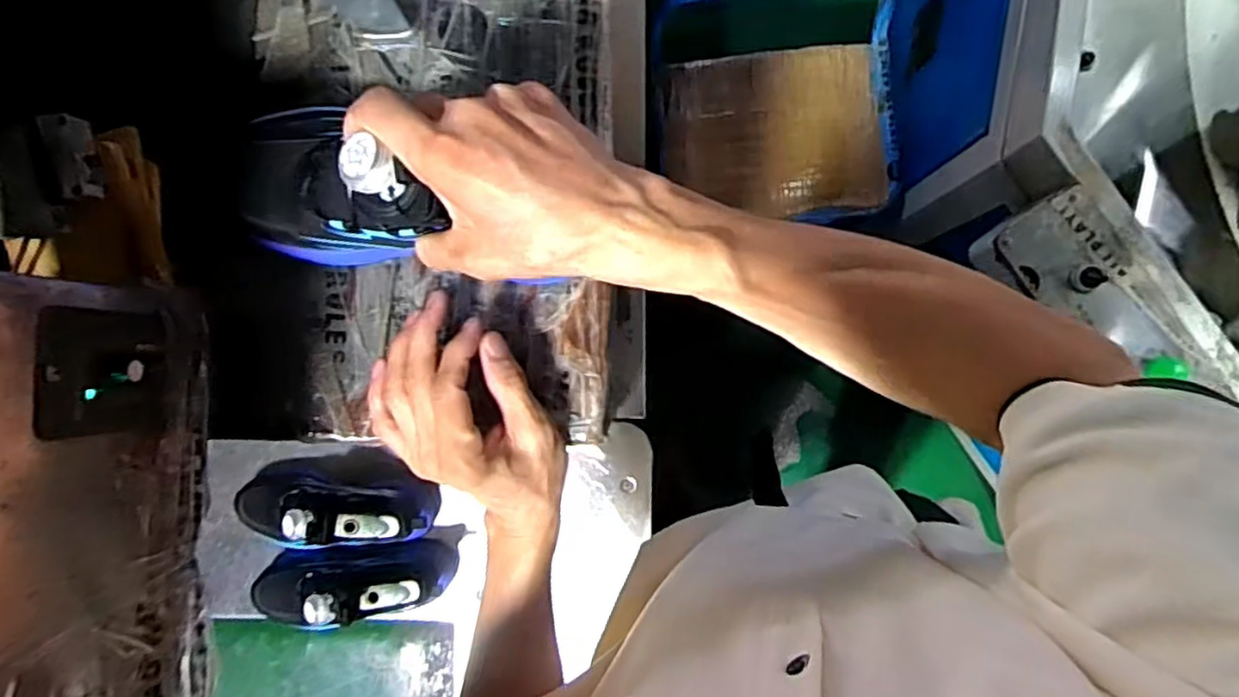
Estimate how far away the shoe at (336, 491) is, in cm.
78.4
